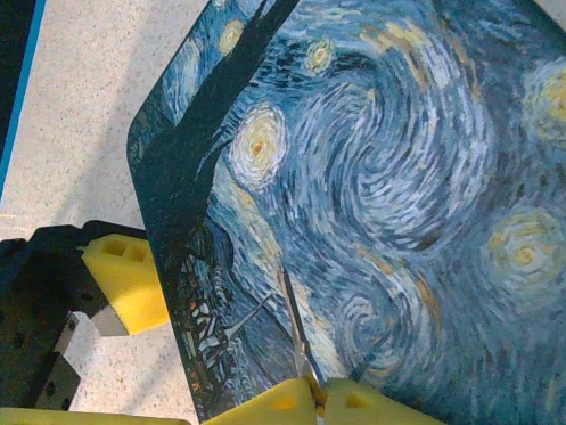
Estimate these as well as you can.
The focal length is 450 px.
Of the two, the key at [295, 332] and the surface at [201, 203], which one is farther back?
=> Between the key at [295, 332] and the surface at [201, 203], the object deeper in the scene is the surface at [201, 203].
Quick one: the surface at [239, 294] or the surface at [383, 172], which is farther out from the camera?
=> Comparing how far the surface at [383, 172] and the surface at [239, 294] are from the camera, the farther is the surface at [239, 294].
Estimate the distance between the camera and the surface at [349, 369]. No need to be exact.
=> The surface at [349, 369] appears at a camera distance of 4 in.
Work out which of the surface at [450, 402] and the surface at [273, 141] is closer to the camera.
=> In this photo, of the surface at [450, 402] and the surface at [273, 141], the one closer to the camera is the surface at [450, 402].
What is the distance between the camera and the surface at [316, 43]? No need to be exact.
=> The surface at [316, 43] has a depth from the camera of 4 in.
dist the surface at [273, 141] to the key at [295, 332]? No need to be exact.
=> In the real scene, the surface at [273, 141] and the key at [295, 332] are separated by 2 in, point to point.
